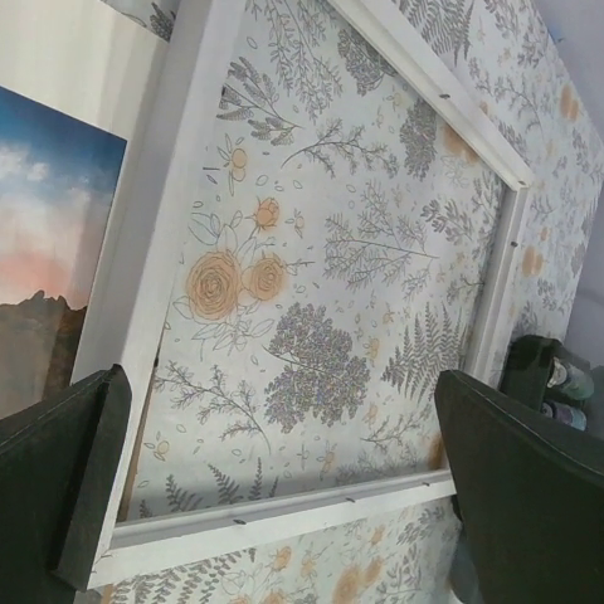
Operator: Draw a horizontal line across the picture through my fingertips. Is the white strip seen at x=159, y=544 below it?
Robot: Yes.
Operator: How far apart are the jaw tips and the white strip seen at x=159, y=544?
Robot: 6.6 inches.
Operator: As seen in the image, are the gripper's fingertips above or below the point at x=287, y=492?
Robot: Above.
